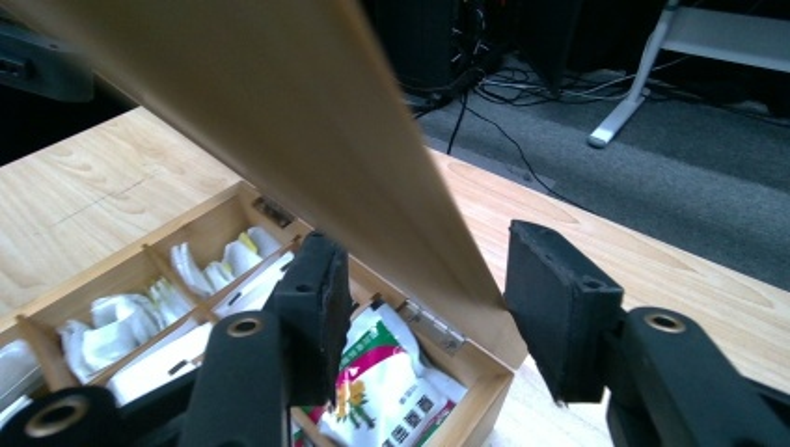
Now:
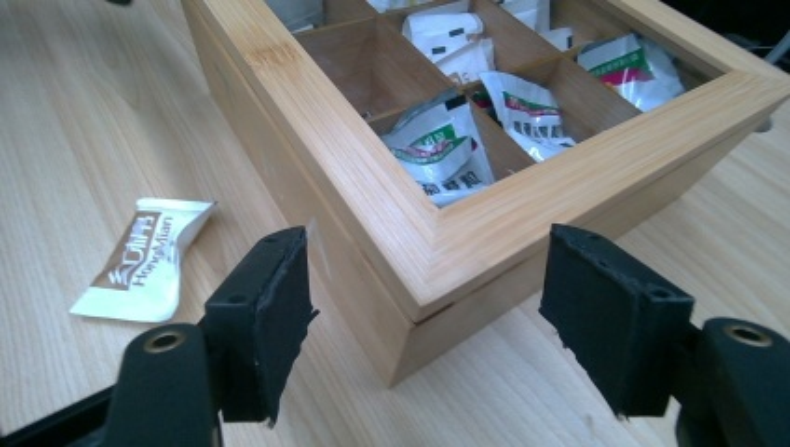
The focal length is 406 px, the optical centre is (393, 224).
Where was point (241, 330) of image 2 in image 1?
on the gripper
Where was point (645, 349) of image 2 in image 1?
on the gripper
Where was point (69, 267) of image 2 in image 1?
out of view
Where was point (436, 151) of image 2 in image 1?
out of view
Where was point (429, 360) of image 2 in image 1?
out of view
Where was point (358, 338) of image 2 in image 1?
out of view
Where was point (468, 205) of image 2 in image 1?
out of view
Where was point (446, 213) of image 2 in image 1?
out of view
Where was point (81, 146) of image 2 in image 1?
out of view
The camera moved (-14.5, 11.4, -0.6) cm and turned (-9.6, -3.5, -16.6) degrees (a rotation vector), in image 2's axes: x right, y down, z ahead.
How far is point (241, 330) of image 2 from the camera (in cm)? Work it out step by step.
In image 1: it moves with the camera, so can't triangulate
Depth by eye ~ 6.6 cm
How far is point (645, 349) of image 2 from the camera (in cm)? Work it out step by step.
In image 1: it moves with the camera, so can't triangulate
Depth by eye ~ 6.9 cm
